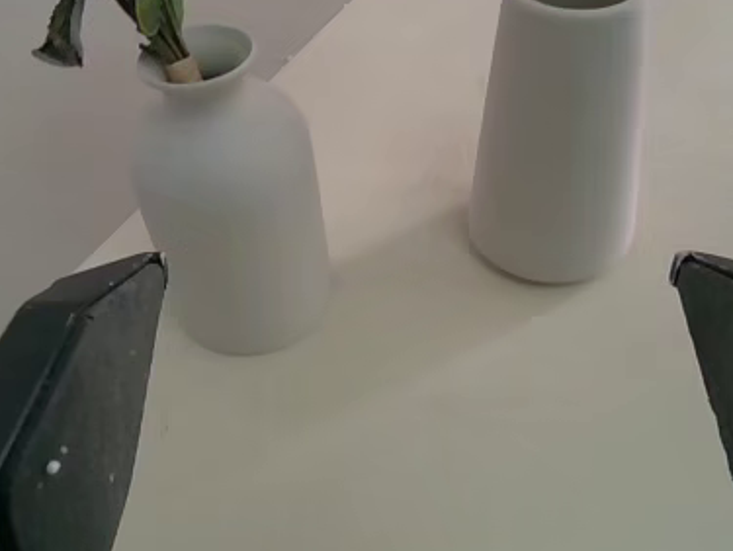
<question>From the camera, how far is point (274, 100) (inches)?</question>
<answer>12 inches.</answer>
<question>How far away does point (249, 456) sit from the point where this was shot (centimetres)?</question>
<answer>32 centimetres.</answer>
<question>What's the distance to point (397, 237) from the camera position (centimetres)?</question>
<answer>40 centimetres.</answer>
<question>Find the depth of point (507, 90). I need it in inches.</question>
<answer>12 inches.</answer>
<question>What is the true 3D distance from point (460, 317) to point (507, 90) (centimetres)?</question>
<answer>11 centimetres.</answer>
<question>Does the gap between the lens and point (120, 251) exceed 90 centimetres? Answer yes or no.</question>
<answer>No.</answer>
